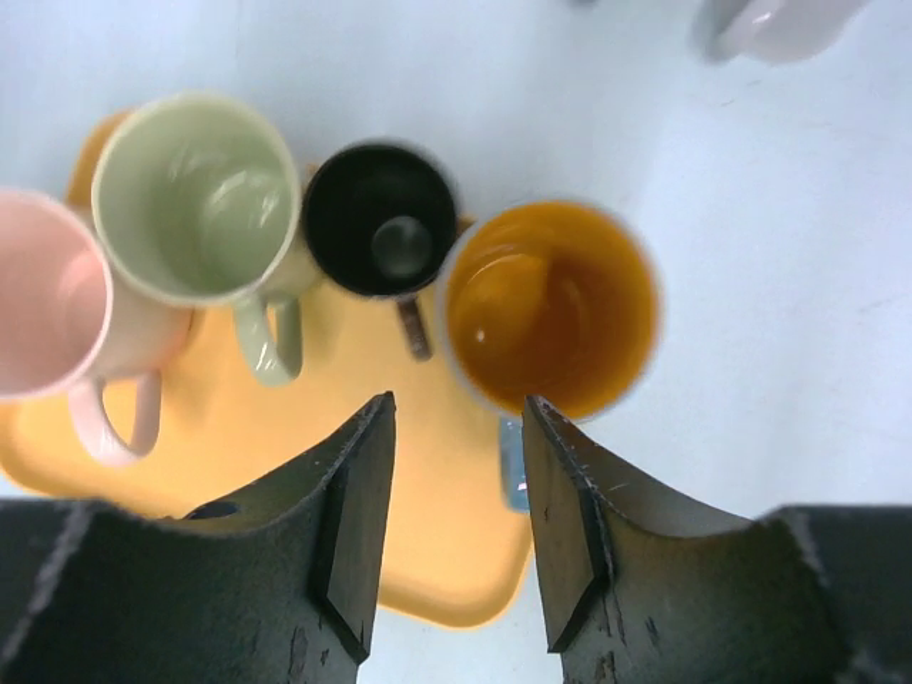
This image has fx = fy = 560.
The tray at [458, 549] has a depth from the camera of 31.7 cm.
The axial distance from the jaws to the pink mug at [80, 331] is 11.6 cm.
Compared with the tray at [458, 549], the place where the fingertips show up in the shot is higher.
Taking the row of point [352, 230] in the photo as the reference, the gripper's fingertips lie below it.
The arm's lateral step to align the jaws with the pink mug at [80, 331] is 20.8 cm to the left.
